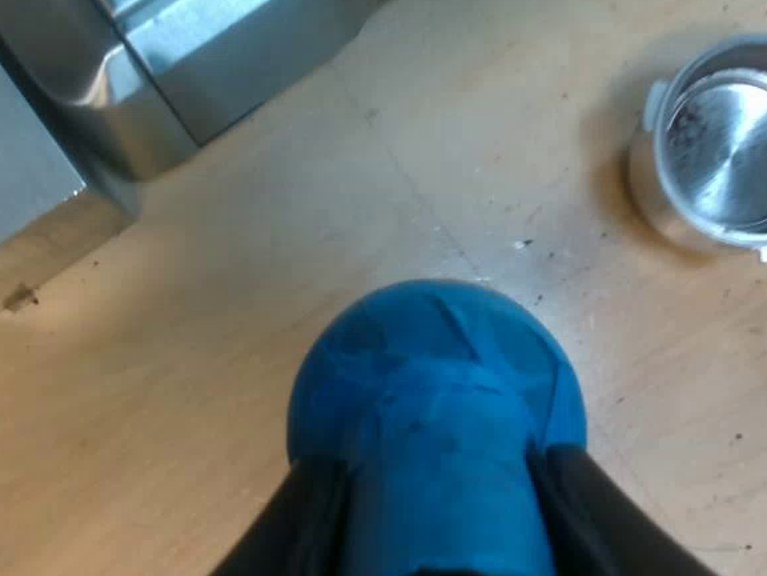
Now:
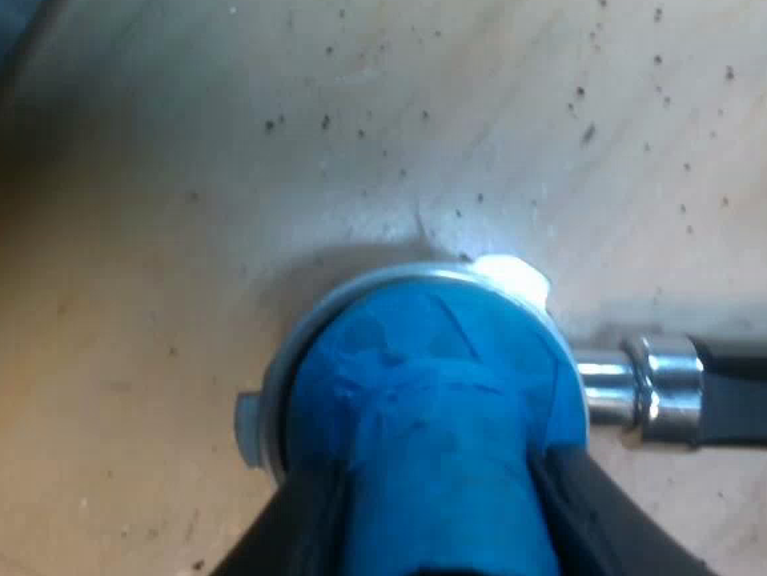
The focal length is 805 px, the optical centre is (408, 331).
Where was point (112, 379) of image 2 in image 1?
[526, 97]
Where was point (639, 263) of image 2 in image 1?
out of view
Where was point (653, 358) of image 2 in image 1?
out of view
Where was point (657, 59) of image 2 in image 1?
out of view
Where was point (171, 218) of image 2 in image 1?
[596, 14]
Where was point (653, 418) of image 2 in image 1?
out of view
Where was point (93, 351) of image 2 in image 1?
[522, 76]
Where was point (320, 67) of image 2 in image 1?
out of view
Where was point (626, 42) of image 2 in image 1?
out of view
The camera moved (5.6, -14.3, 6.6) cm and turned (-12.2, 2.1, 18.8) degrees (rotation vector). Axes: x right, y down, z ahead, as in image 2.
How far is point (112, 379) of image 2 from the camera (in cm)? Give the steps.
Same point in image 1: (526, 97)
Lens distortion: small
With the camera's turn undone = (526, 97) rotated by (12.2, -2.1, -18.8) degrees = (387, -124)
Disparity in y = -124 - 379 = -503 px
Pixels from centre = -124 - 331 = -455 px
Depth = (focal length × move down - pixels from centre × move ahead) / disparity = (805 × (-14.3) - (-455) × 6.6) / (-503) = (-11511.5 - (-3003)) / (-503) = -8508.5 / (-503) = 16.9 cm
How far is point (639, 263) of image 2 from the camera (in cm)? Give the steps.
Same point in image 1: out of view, so can't triangulate
Estimated depth ≈ 18.7 cm
